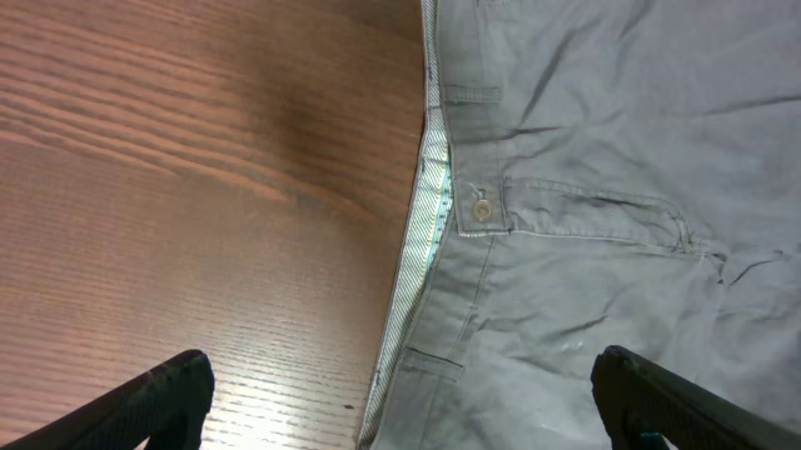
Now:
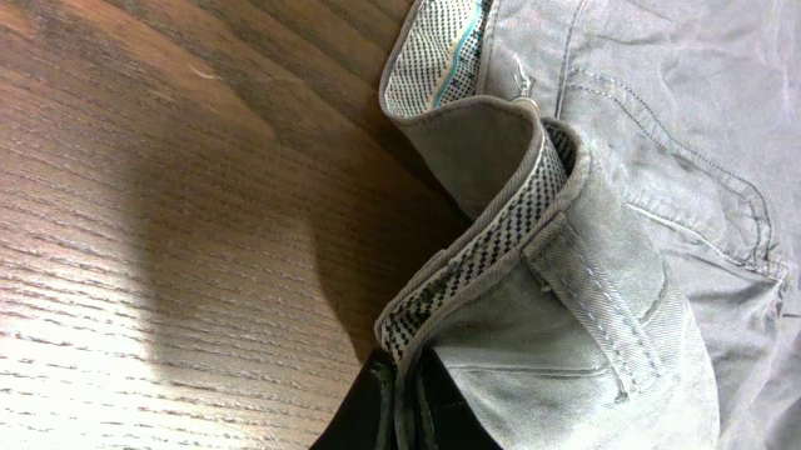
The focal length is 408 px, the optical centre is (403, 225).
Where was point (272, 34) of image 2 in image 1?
[369, 178]
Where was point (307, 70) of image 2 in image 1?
[385, 189]
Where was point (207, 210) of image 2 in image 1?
[355, 254]
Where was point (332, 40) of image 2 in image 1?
[393, 173]
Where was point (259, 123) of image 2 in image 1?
[369, 215]
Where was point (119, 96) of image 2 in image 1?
[319, 217]
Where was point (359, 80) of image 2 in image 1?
[408, 187]
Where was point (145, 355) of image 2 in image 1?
[340, 317]
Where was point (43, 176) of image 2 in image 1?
[300, 251]
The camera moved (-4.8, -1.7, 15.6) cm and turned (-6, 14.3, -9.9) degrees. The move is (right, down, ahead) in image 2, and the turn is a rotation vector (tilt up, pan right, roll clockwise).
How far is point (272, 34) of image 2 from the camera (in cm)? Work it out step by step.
In image 1: (369, 178)
Lens distortion: small
With the camera's turn undone = (369, 178) rotated by (6, -14.3, 9.9) degrees = (274, 116)
Parallax in y = 116 - 34 = 82 px
Pixels from centre = 116 - 225 = -109 px
Depth = (focal length * move down - pixels from centre * move ahead) / parallax = (408 * (-1.7) - (-109) * 15.6) / 82 = (-693.6 - (-1700.4)) / 82 = 1006.8 / 82 = 12.3 cm
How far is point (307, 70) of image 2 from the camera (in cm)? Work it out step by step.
In image 1: (385, 189)
Lens distortion: small
With the camera's turn undone = (385, 189) rotated by (6, -14.3, 9.9) degrees = (290, 131)
Parallax in y = 131 - 70 = 61 px
Pixels from centre = 131 - 225 = -94 px
Depth = (focal length * move down - pixels from centre * move ahead) / parallax = (408 * (-1.7) - (-94) * 15.6) / 61 = (-693.6 - (-1466.4)) / 61 = 772.8 / 61 = 12.7 cm
